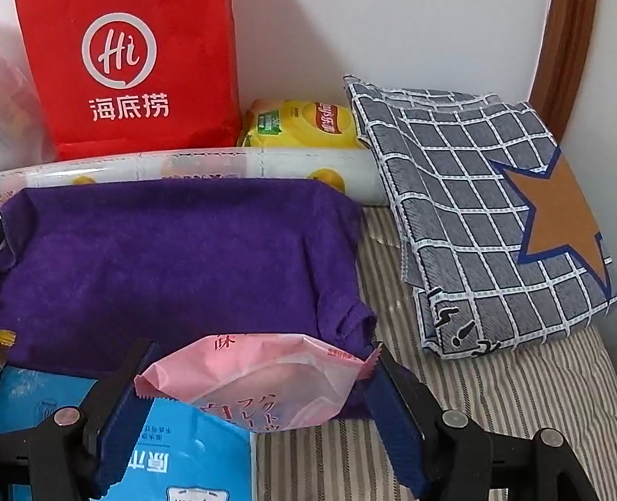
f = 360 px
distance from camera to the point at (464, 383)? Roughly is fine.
It's about 9 inches away.
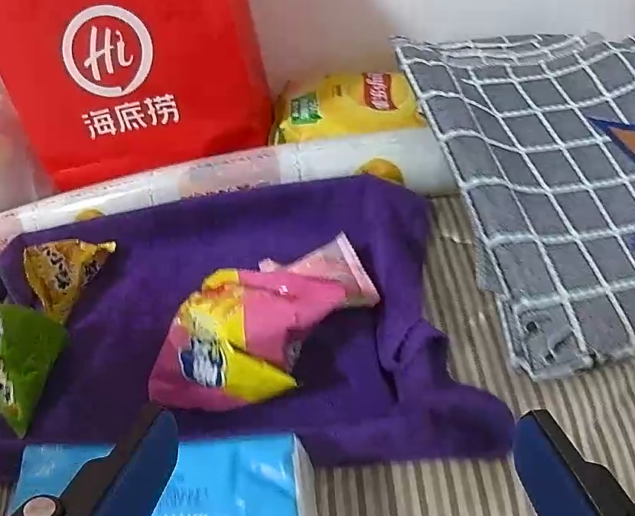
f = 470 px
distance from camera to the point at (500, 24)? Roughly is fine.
It's about 17 inches away.
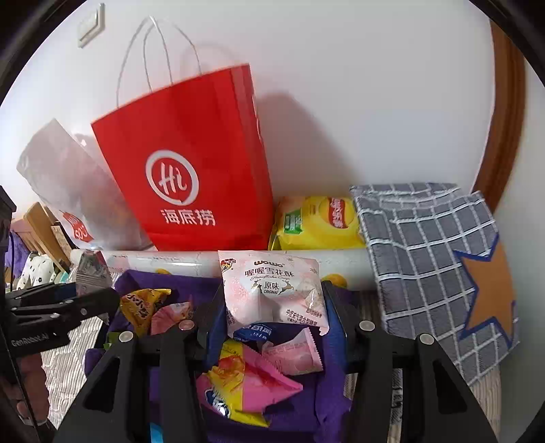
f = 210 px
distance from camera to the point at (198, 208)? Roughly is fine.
It's about 11 inches away.
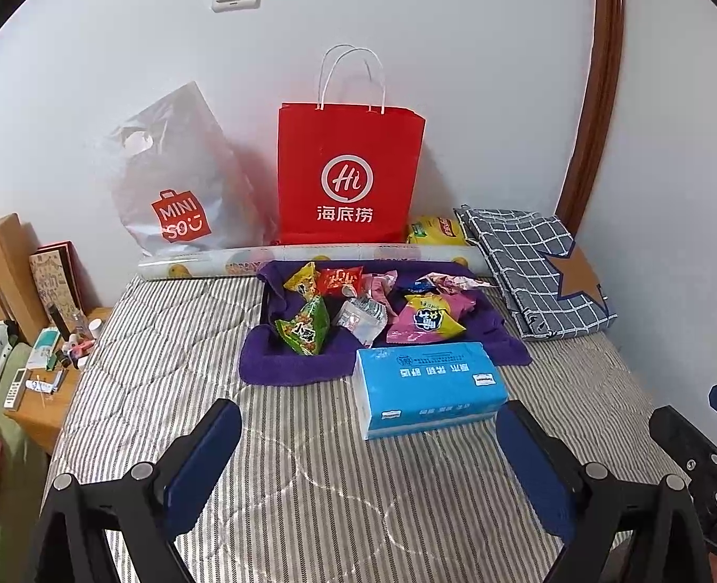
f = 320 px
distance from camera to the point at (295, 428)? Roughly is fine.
It's about 13 inches away.
